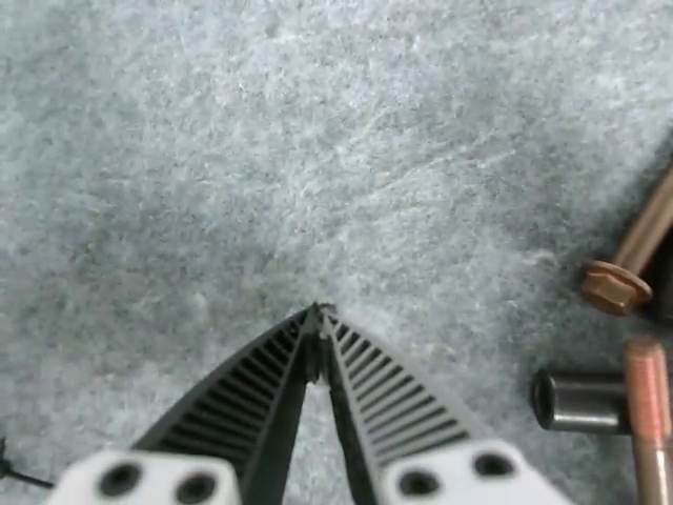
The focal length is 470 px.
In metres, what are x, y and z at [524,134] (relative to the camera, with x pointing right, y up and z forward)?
(0.066, 0.042, 0.166)

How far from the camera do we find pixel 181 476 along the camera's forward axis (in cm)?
7.2

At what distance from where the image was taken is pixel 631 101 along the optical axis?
0.17 m

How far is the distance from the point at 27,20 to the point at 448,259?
179 mm

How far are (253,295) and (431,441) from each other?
9.4 centimetres

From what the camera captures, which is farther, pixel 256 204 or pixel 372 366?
pixel 256 204

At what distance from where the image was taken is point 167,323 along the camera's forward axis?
164 millimetres

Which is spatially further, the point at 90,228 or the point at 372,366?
the point at 90,228

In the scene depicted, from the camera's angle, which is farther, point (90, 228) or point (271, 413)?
point (90, 228)

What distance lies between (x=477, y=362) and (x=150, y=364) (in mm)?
111

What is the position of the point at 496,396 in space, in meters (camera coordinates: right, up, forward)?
(0.054, -0.048, 0.160)

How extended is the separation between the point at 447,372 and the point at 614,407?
0.05m

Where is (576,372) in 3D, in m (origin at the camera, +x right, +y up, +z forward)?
(0.076, -0.038, 0.151)

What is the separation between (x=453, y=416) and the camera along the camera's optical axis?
3.48 inches

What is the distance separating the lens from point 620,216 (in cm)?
16.3

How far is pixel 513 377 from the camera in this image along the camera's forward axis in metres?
0.16

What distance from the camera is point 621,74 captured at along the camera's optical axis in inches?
6.59

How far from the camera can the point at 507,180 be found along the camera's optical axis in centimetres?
16.5

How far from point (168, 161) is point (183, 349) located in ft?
0.22

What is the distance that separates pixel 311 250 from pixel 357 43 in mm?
77

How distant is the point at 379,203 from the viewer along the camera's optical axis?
0.543 ft
